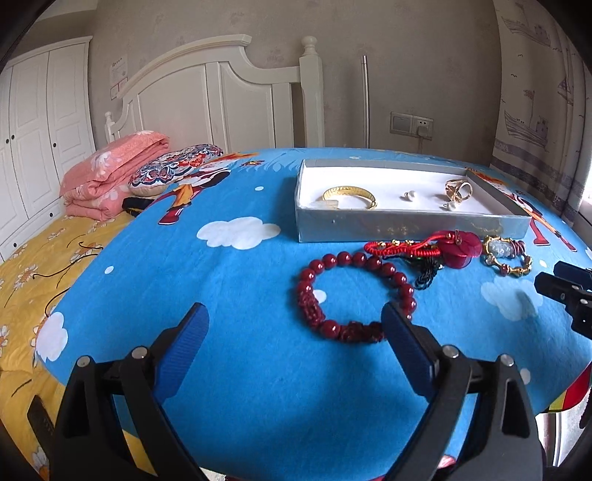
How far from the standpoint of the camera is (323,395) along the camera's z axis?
95 millimetres

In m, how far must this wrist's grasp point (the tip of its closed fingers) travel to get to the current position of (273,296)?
0.03

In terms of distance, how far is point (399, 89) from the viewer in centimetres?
65.8

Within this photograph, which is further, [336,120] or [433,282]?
[336,120]

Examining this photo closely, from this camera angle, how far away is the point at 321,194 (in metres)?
0.27

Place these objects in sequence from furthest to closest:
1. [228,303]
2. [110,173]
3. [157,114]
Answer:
[157,114]
[110,173]
[228,303]

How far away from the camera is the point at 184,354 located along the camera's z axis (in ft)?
0.27

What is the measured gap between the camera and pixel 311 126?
0.79 meters

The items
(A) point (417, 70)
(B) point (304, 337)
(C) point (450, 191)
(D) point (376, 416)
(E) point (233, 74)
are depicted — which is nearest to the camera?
(D) point (376, 416)

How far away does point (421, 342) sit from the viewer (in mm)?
72

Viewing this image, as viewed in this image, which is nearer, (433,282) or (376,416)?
(376,416)

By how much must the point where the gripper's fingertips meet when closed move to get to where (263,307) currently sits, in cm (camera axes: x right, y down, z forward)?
(-2.1, 0.7, 1.6)

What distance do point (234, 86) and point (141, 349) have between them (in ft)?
3.41

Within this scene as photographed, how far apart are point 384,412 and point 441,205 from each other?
0.26m

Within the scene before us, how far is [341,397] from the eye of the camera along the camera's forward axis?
0.09m

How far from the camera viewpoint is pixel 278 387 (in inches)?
3.95

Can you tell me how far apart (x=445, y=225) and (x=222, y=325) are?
0.671 ft

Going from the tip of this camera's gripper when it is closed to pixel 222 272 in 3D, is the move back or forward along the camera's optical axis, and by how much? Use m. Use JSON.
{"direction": "forward", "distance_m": 0.047}

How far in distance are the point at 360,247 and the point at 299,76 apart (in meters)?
0.81

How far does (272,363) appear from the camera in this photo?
112 mm

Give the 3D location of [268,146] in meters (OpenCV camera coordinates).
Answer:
(-0.114, -0.415, 0.911)

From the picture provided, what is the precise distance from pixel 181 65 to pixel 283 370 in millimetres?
1281

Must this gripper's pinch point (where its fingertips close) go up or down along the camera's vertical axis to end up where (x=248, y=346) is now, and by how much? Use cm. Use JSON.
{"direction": "down", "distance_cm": 2.5}

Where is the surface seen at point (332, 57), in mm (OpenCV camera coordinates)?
(147, -724, 663)

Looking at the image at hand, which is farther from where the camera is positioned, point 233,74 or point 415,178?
point 233,74

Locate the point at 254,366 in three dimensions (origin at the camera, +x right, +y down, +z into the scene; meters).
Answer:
(-0.022, 0.067, 0.111)

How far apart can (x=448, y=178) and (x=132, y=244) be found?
0.48 metres
